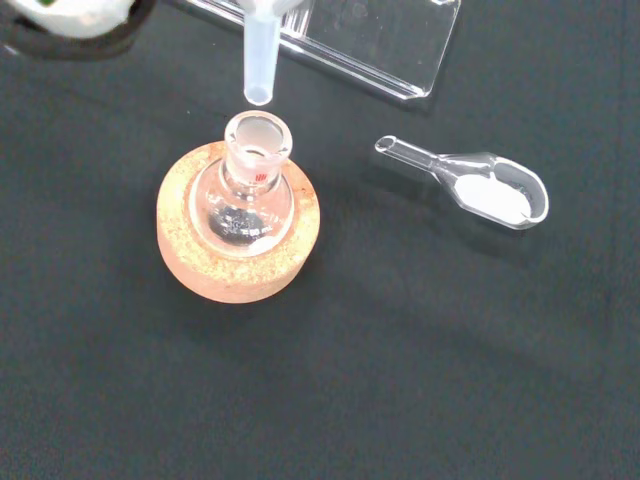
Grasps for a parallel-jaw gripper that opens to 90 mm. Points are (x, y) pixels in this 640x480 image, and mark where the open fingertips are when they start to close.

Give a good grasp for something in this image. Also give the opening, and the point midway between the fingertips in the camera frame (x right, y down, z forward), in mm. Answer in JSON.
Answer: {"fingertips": [[426, 211], [439, 135]], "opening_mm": 55, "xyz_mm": [65, -41, 362]}

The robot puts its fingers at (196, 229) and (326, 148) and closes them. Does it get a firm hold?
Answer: Yes

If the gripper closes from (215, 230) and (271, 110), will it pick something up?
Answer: Yes

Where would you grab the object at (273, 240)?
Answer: [[163, 158], [321, 214]]

